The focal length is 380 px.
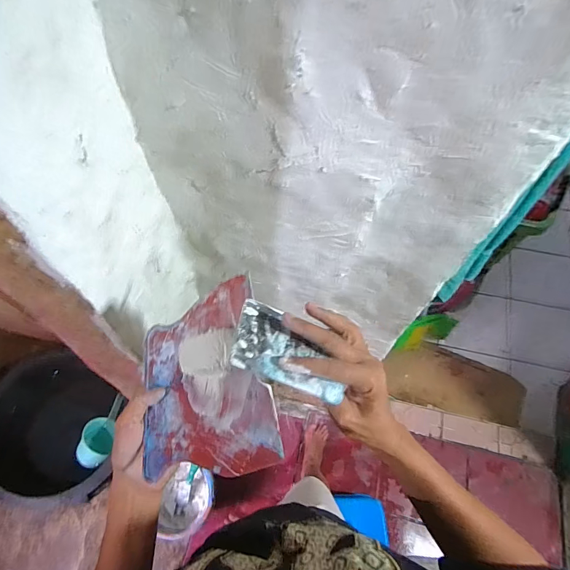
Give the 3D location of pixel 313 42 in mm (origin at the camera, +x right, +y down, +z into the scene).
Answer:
(22, -218, 381)

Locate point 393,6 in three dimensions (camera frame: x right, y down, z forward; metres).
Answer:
(0.084, -0.221, 0.348)

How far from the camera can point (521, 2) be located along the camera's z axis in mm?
332

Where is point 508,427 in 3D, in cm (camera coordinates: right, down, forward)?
(85.6, 56.4, 152.3)

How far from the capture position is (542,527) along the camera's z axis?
4.554 feet

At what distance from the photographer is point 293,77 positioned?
409 millimetres

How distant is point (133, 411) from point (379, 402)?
0.238m

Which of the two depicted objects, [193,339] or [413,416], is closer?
[193,339]

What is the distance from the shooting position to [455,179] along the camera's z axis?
48.3 centimetres

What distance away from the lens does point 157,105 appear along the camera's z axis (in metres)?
0.455

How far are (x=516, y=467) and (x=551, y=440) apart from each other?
251 mm

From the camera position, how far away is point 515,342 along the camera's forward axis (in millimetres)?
1919

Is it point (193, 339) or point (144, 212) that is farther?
point (144, 212)

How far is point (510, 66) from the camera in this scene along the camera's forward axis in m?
0.371

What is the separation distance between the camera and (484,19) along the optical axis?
0.344 meters

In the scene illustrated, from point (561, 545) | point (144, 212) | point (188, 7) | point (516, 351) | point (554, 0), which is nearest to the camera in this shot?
point (554, 0)

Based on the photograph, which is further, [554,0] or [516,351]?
[516,351]

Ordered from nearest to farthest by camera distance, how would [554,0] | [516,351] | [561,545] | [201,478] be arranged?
1. [554,0]
2. [201,478]
3. [561,545]
4. [516,351]

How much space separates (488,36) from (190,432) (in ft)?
1.370

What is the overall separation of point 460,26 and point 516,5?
3.6 centimetres

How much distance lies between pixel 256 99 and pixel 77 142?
0.194 m

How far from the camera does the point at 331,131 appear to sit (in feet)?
1.488

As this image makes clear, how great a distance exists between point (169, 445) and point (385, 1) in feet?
1.378
